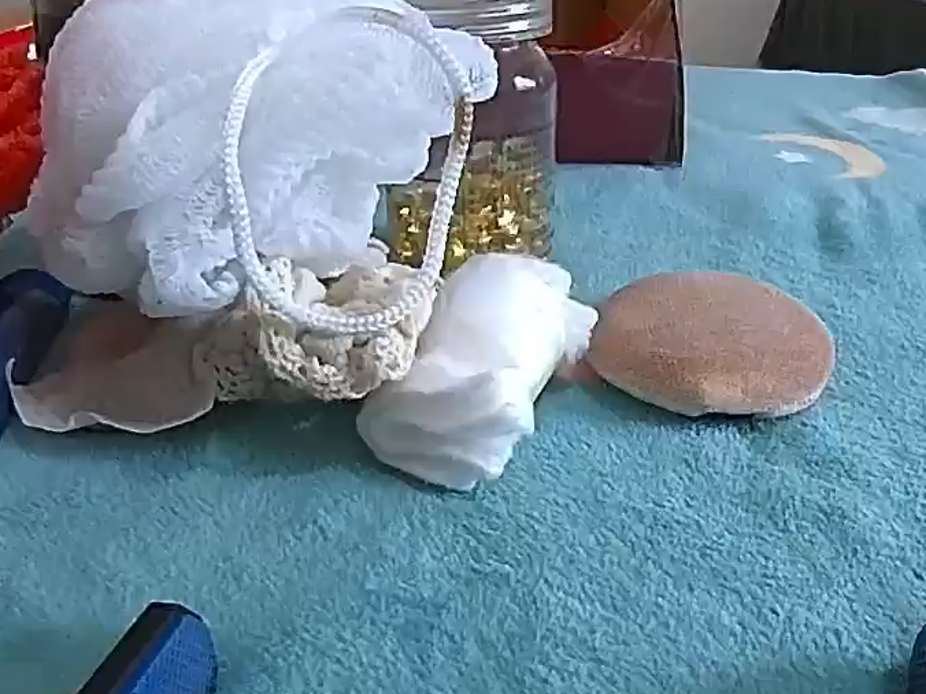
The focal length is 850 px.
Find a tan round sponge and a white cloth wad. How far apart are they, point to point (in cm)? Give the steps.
Tan round sponge: pixel (710, 344), depth ≈ 16.8 cm
White cloth wad: pixel (484, 368), depth ≈ 14.2 cm
Difference in the image plane ≈ 4.3 cm
Depth difference = 16.8 − 14.2 = 2.6 cm
Straight-line distance = √(difference in the image plane² + depth difference²) = √(4.3² + 2.6²) = 5.0 cm
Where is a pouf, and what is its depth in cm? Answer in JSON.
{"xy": [237, 122], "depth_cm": 12.0}
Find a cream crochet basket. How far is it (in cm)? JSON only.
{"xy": [326, 341], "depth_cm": 13.5}
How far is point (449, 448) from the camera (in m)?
0.140
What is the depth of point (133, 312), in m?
0.175
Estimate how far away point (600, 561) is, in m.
0.128
